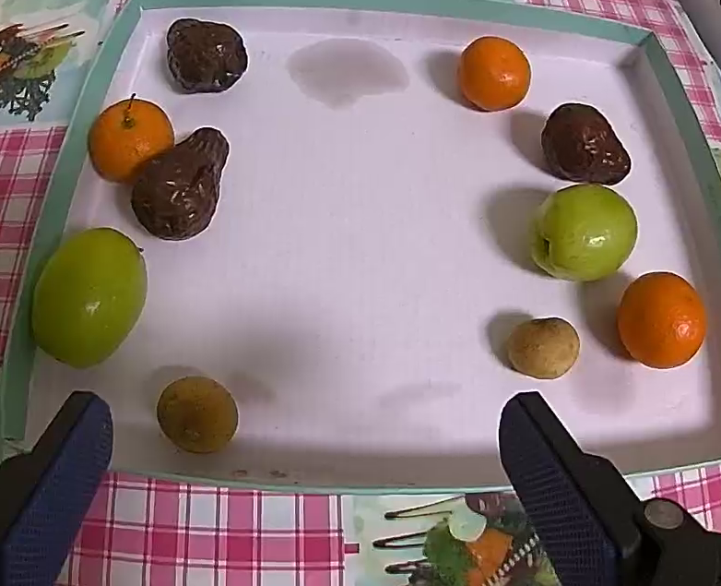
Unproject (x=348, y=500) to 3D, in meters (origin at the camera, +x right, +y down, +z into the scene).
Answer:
(-0.003, 0.072, 0.188)

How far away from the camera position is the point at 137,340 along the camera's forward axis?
200 millimetres

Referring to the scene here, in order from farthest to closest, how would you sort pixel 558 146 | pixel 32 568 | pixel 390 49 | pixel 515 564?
pixel 390 49, pixel 558 146, pixel 515 564, pixel 32 568

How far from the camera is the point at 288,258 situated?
0.220 m

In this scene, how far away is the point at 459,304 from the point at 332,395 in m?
0.061

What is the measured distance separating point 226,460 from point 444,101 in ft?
0.622

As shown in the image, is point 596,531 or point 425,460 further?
point 425,460

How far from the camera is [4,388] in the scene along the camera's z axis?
16.0 centimetres

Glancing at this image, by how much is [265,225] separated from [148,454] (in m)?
0.101

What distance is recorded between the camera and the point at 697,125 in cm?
24.0

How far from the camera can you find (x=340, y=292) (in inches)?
8.52

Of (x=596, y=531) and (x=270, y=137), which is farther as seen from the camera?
(x=270, y=137)

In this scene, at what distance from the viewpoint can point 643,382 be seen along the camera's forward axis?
212 mm

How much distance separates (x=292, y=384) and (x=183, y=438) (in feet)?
0.148

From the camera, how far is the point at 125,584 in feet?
0.537

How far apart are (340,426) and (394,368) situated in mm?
29

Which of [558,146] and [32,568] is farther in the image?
[558,146]

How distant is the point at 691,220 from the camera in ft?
0.802

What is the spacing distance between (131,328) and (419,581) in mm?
139

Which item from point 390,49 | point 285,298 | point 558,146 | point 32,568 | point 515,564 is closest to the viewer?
point 32,568

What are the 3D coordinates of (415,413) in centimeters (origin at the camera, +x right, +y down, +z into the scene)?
(2.0, 4.3, 20.1)

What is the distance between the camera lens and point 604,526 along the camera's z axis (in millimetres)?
73

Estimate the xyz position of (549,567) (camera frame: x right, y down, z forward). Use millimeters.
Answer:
(70, 99, 181)
